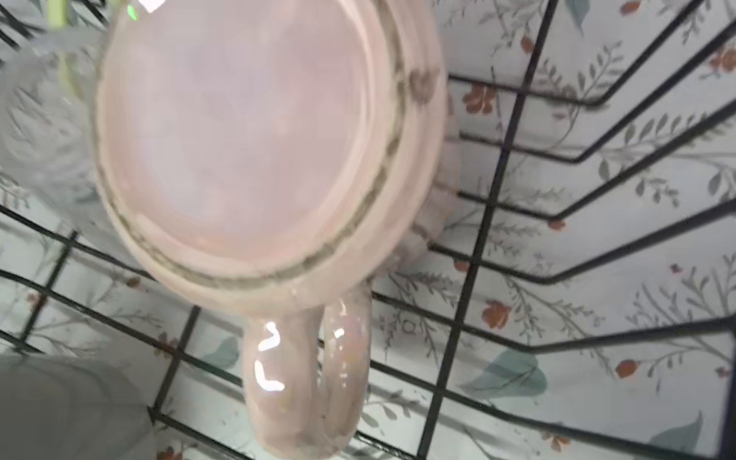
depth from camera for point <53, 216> 26.7 cm
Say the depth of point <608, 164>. 24.1 cm
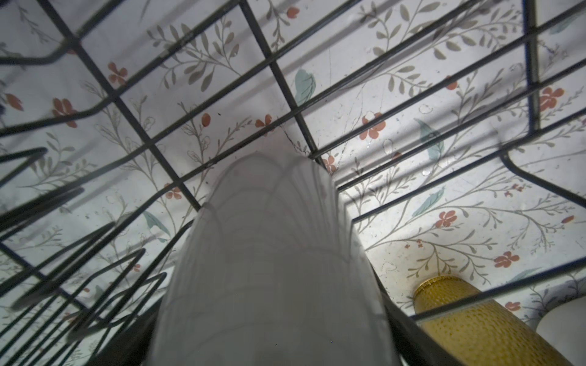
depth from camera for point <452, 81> 11.4 cm
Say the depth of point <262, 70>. 11.6 cm
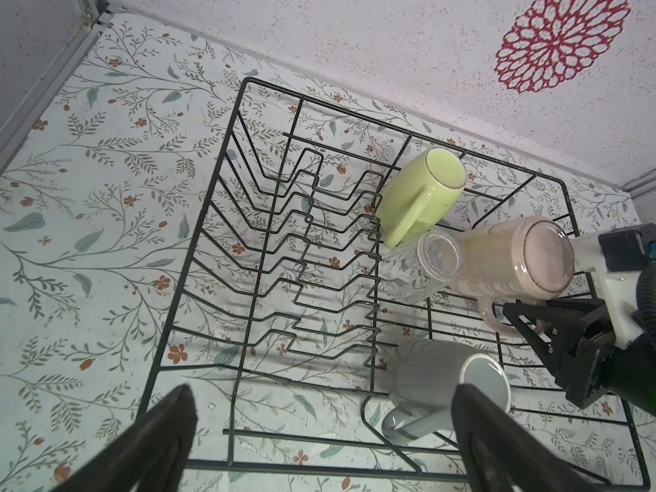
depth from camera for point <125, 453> 6.6 cm
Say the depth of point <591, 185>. 59.0 cm
